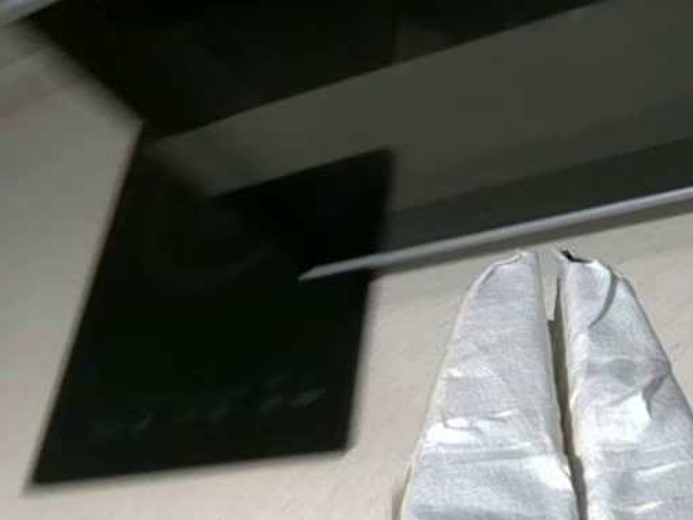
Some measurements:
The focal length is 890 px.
which of the spot at (613,83) and the spot at (3,429) does the camera see from farther away
Format: JSON -> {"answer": "spot at (3,429)"}
From the camera, how far is the spot at (158,502)? In millimeters, please. Format: JSON -> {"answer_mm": 625}
What's the as-the-crow-flies distance from the spot at (158,502) to the spot at (117,328)? In millimeters, please. Format: JSON -> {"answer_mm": 175}
The spot at (117,328) — depth? In millimeters, please. Format: JSON -> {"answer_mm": 748}
Range to the spot at (151,87)? In millimeters, please. Format: JSON -> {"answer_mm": 458}
Need depth of the spot at (688,271) from the camera. In millimeters, please. Format: JSON -> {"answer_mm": 477}
Depth reading at the spot at (282,308)? In millimeters, please. Format: JSON -> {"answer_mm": 644}
